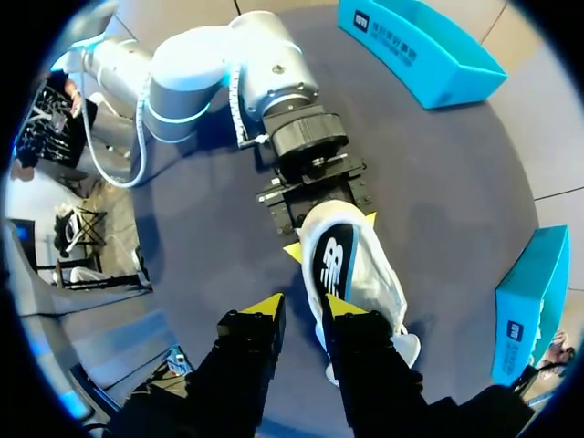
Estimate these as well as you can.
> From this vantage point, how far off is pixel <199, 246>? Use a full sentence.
The depth of pixel <199, 246> is 28.0 cm.
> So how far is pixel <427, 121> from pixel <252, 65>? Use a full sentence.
The segment joining pixel <427, 121> and pixel <252, 65> has a length of 31.9 cm.
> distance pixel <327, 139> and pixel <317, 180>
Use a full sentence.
From pixel <327, 139> to pixel <317, 180> it is 6.9 cm.
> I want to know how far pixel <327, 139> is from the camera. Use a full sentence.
Pixel <327, 139> is at a depth of 14.2 cm.
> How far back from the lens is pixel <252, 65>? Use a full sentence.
By my estimate, pixel <252, 65> is 15.9 cm from the camera.
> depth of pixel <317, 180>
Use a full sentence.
The camera is separated from pixel <317, 180> by 20.8 cm.
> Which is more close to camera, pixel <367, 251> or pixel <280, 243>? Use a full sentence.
Of pixel <280, 243> and pixel <367, 251>, the one nearer the lens is pixel <367, 251>.
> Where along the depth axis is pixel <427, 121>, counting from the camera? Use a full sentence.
Pixel <427, 121> appears at a camera distance of 27.5 cm.
